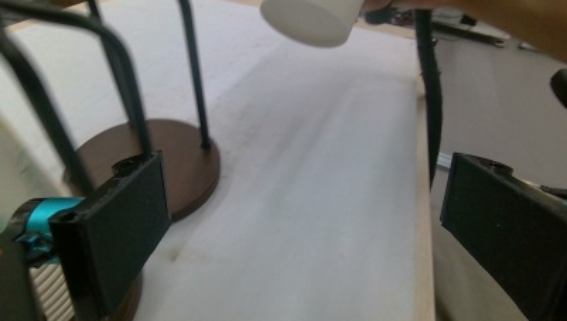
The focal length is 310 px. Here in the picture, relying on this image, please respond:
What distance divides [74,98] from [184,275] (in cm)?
22.4

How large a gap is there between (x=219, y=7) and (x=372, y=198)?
463mm

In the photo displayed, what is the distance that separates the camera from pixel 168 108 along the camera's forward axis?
0.29 meters

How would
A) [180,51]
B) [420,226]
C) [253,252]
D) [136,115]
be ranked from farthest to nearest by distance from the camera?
[180,51], [420,226], [253,252], [136,115]

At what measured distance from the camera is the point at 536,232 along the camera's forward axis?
0.218 ft

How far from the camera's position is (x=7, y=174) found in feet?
0.34

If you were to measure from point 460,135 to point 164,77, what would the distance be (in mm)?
1522

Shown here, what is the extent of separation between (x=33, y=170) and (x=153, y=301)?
0.09m

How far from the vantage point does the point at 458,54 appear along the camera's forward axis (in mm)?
2311

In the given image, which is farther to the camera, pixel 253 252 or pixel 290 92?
pixel 290 92

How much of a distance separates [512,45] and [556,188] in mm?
1980

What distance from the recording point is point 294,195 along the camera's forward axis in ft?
0.75

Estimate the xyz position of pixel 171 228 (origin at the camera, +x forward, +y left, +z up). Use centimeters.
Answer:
(19.6, 7.2, -4.4)

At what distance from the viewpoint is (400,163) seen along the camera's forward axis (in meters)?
0.27

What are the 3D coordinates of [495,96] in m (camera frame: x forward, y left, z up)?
(1.845, -1.266, 0.380)

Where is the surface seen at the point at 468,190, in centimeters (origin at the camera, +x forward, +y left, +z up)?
(8.8, -5.3, -0.8)

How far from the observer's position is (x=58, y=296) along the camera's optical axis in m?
0.12

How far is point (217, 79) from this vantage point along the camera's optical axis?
0.34 metres

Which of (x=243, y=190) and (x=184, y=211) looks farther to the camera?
(x=243, y=190)

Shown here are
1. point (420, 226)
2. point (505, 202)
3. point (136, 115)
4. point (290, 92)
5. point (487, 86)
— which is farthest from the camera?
point (487, 86)

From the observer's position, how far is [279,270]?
0.18m

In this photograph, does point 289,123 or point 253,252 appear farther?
point 289,123

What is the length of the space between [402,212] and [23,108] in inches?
13.23
